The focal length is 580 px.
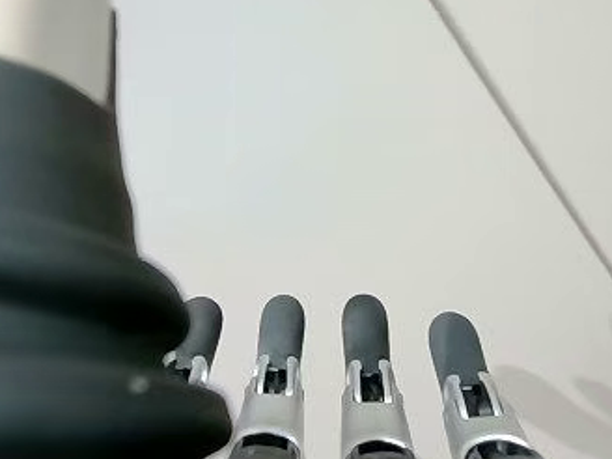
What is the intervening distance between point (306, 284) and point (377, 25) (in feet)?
0.350

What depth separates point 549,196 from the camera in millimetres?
287

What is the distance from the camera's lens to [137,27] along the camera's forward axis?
0.577 ft

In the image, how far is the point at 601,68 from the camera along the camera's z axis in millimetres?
266

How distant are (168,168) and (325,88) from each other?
0.063m

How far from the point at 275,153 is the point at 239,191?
0.019 m

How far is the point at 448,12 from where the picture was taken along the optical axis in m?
0.220

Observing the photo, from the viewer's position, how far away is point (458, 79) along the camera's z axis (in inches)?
9.23

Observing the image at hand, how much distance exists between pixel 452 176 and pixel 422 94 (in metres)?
0.043

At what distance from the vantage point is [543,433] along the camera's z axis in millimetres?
374

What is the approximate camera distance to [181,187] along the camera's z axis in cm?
20.4

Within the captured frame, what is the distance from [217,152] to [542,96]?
0.149 metres

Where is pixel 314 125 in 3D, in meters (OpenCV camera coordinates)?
(0.003, -0.039, 0.216)

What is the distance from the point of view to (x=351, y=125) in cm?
22.2

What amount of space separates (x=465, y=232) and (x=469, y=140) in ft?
0.148

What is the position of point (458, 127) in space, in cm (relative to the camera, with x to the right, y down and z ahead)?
(6.4, -4.3, 24.5)

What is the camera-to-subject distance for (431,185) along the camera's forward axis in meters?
0.252

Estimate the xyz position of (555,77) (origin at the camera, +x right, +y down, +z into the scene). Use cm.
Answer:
(10.9, -6.7, 25.6)
